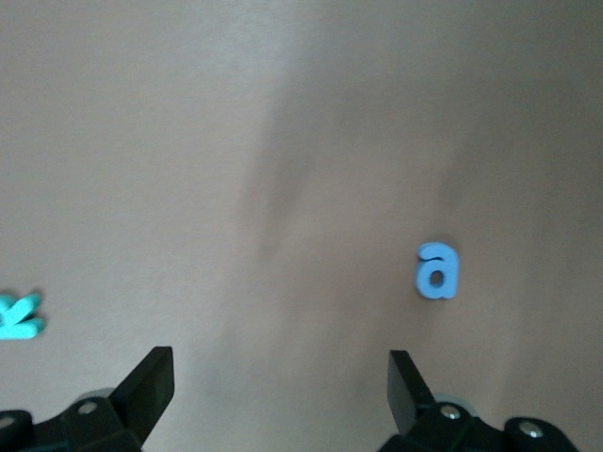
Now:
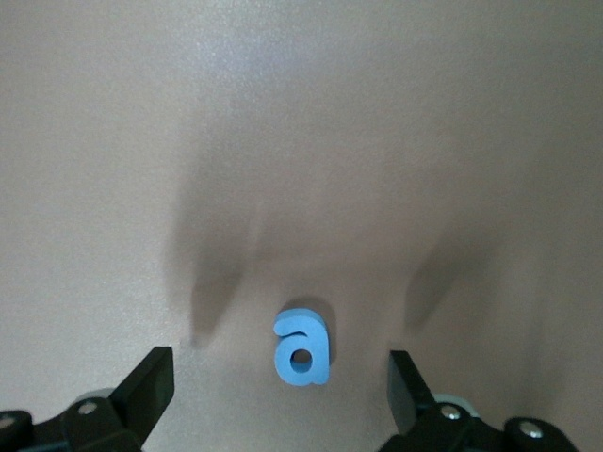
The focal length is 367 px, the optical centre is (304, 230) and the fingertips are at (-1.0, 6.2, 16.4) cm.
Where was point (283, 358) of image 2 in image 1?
[425, 277]
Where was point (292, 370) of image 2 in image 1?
[429, 287]
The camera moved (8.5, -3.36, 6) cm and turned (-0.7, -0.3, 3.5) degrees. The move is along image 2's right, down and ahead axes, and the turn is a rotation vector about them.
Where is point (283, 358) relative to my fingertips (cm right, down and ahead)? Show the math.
In image 1: (425, 277)
Lens distortion: small
Without the rotation = (425, 277) rotated by (0.7, 0.3, -3.5) degrees = (429, 265)
Shift in x = 429 − 283 = 146 px
Pixels from centre = 429 − 304 = 125 px
Depth = (focal length × move right − pixels from centre × move ahead) / shift = (367 × 8.5 − 125 × 6) / 146 = (3119.5 − 750) / 146 = 2369.5 / 146 = 16.2 cm
Right of the camera = (x − centre x) × depth / focal length = (283 − 304) × 16.2 / 367 = -0.9 cm
Down from the camera = (y − centre y) × depth / focal length = (358 − 230) × 16.2 / 367 = 5.7 cm
Offset = (right, down, depth) − fingertips = (-0.9, 5.7, 16.2) − (-1.0, 6.2, 16.4) = (0.1, -0.5, -0.2) cm
Between the fingers? yes
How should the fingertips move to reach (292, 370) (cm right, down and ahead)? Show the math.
In image 1: (429, 287)
Lens distortion: small
Without the rotation = (429, 287) rotated by (0.7, 0.3, -3.5) degrees = (434, 275)
Shift in x = 434 − 292 = 142 px
Pixels from centre = 434 − 304 = 130 px
Depth = (focal length × move right − pixels from centre × move ahead) / shift = (367 × 8.5 − 130 × 6) / 142 = (3119.5 − 780) / 142 = 2339.5 / 142 = 16.5 cm
Right of the camera = (x − centre x) × depth / focal length = (292 − 304) × 16.5 / 367 = -0.5 cm
Down from the camera = (y − centre y) × depth / focal length = (370 − 230) × 16.5 / 367 = 6.3 cm
Offset = (right, down, depth) − fingertips = (-0.5, 6.3, 16.5) − (-1.0, 6.2, 16.4) = (0.5, 0.1, 0.1) cm
Between the fingers? yes
